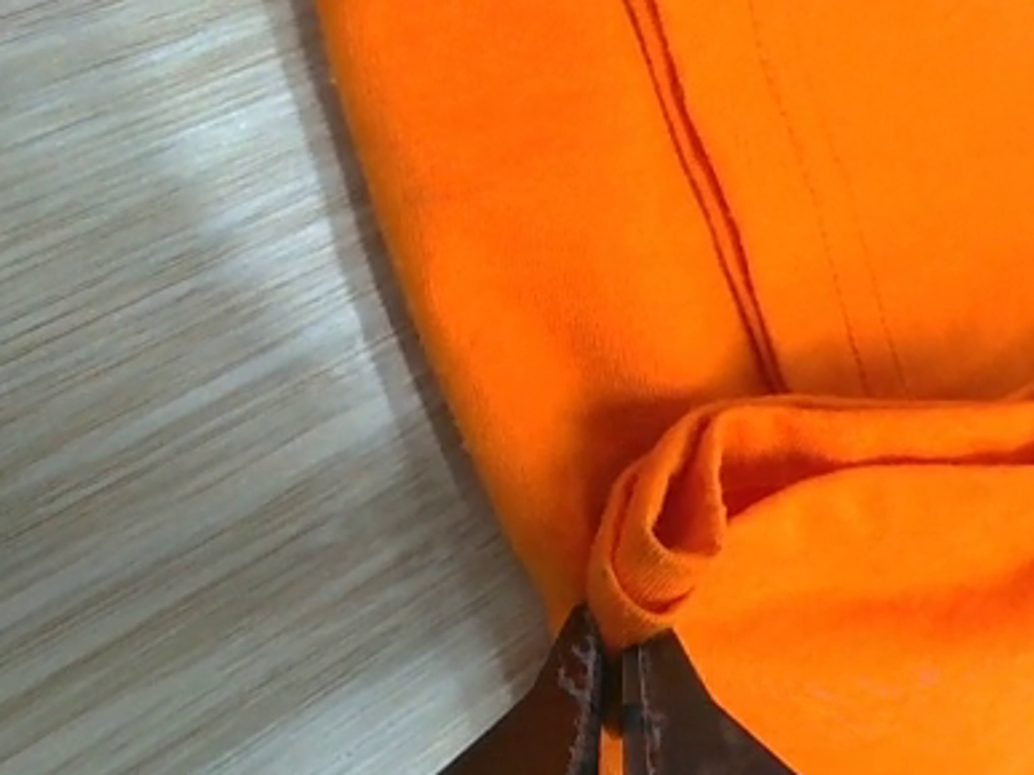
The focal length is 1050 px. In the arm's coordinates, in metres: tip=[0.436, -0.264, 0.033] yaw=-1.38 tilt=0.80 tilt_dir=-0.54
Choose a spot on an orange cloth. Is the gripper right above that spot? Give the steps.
Orange cloth: pixel (875, 332)
Spot straight below the gripper: (595, 612)
Gap right in the image ≈ 0.060 m
Gap up in the image ≈ 0.035 m
Image right, in the arm's axes = (cos(yaw), sin(yaw)) = (cos(-1.38), sin(-1.38)) = (0.190, -0.982)
Image up, in the arm's axes = (-sin(yaw), cos(yaw)) = (0.982, 0.190)
Move = gap right × image right + gap up × image up = 0.060 × (0.190, -0.982) + 0.035 × (0.982, 0.190) = (0.046, -0.052) m
Goal = tip + move = (0.436, -0.264) + (0.046, -0.052) = (0.482, -0.316) m
Distance to move = √(0.046² + (-0.052)²) = 0.069 m
Lined up (within 0.02 m)? 0.069 ≥ 0.02, so no
